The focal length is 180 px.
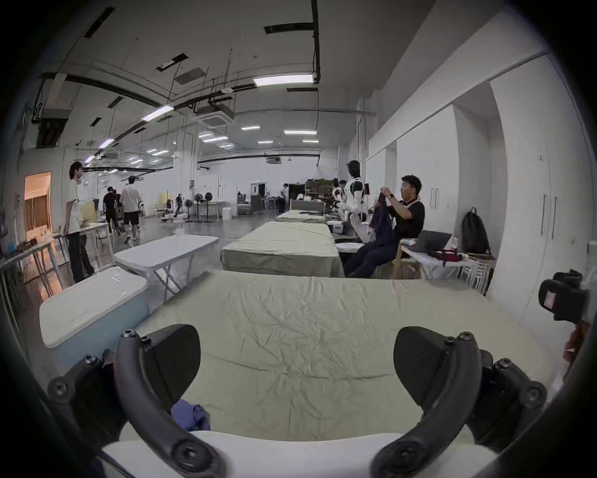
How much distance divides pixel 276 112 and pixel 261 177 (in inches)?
113.03

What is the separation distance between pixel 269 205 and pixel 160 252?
702.9 centimetres

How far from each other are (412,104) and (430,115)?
744 mm

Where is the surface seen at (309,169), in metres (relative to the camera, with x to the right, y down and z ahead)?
(0.470, -3.118, 7.381)

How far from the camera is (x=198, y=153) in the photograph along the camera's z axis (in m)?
7.04

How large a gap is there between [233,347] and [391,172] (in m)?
4.34

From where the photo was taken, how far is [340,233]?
14.989ft

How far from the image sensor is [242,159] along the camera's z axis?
7195 mm

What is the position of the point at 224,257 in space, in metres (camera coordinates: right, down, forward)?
(-0.720, 0.171, 1.625)

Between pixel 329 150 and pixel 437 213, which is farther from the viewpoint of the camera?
pixel 329 150

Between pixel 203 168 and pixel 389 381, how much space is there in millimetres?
9073

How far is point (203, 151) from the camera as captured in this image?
721.8 cm

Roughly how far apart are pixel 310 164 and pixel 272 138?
214.5cm

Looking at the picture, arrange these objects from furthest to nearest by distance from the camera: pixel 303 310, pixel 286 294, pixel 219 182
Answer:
pixel 219 182 → pixel 286 294 → pixel 303 310

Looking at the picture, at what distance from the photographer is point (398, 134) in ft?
8.96

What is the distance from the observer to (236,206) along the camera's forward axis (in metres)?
6.96

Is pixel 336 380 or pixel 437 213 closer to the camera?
pixel 336 380

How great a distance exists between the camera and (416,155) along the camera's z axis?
2191 millimetres

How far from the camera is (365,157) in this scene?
5695 mm

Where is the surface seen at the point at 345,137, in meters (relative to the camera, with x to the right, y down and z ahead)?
(2.185, -4.795, 7.204)

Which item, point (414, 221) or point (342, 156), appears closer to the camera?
point (414, 221)

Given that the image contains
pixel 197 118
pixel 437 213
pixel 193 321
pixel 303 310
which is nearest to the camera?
pixel 193 321

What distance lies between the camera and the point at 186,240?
3.373 feet
